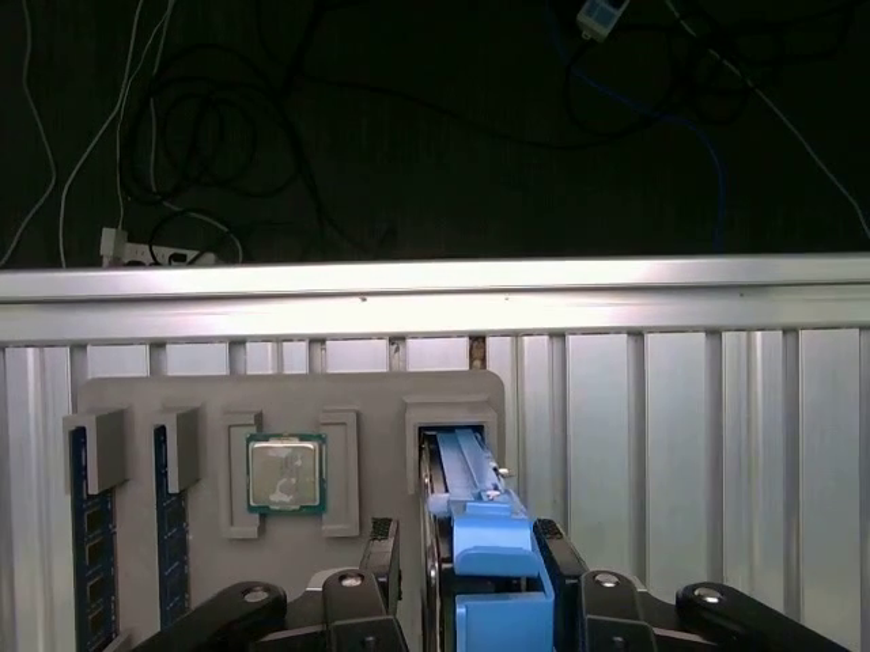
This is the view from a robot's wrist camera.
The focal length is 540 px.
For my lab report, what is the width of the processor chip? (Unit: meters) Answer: Roughly 0.035 m
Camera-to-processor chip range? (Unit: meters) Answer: Roughly 0.249 m
